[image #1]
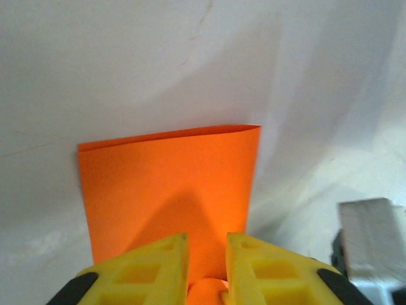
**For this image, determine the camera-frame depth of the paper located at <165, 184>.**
About 13.1 centimetres.

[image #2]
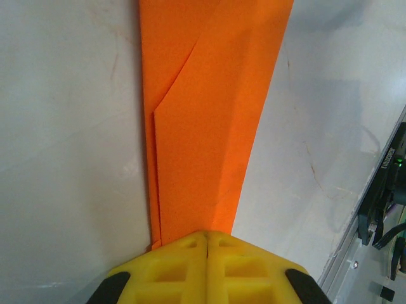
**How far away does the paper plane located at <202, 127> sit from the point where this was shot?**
About 7.8 centimetres.

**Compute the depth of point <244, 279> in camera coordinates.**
About 6.0 centimetres.

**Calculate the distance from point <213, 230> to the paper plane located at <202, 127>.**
About 4.0 centimetres.

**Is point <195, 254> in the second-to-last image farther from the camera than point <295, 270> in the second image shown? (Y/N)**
Y.

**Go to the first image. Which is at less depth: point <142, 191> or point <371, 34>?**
Point <142, 191>.

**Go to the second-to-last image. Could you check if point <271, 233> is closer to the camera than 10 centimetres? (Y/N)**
N.

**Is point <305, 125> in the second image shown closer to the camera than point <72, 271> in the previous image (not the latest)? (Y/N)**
N.

